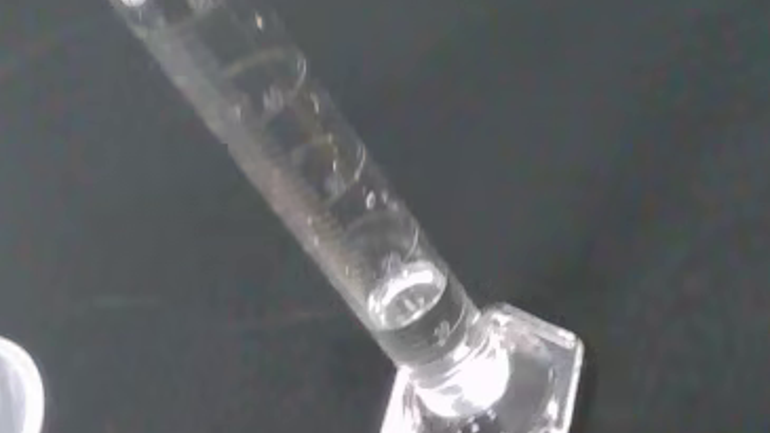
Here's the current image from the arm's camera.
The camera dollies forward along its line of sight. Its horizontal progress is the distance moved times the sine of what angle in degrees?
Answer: 52
